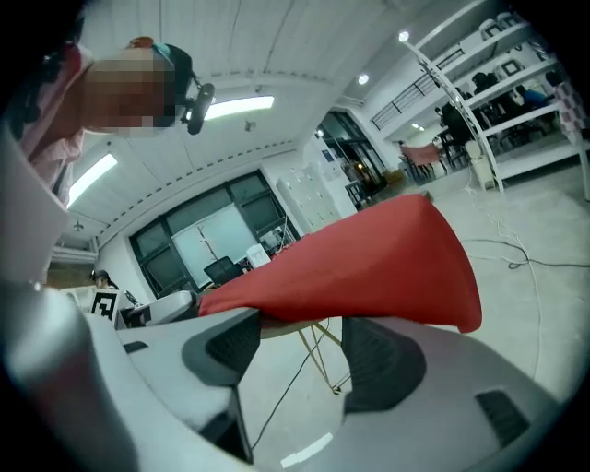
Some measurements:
[request] From where this photo was taken, how far away is point 186,211 (meters)? Digits only.
[reply] 2.74
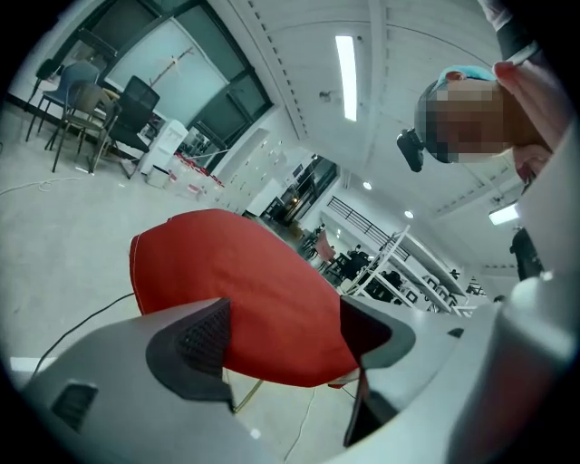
[request] From where this photo was taken, how far away is point 254,191 (meters)? Digits only.
[reply] 3.07
